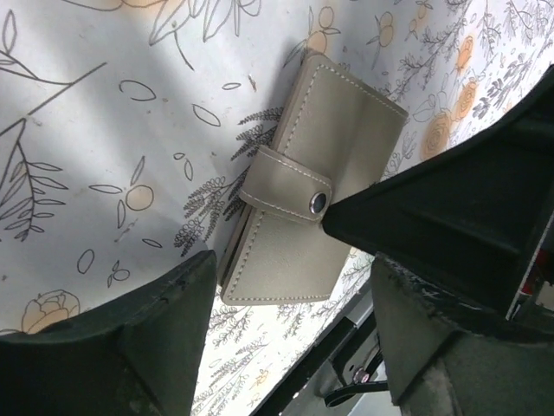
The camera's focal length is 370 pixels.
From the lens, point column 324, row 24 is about 146 millimetres away.
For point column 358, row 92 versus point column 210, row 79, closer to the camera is point column 210, row 79.
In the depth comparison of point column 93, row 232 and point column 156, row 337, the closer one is point column 156, row 337.
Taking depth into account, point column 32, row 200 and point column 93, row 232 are 20 millimetres apart.
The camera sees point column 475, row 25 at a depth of 228 millimetres.
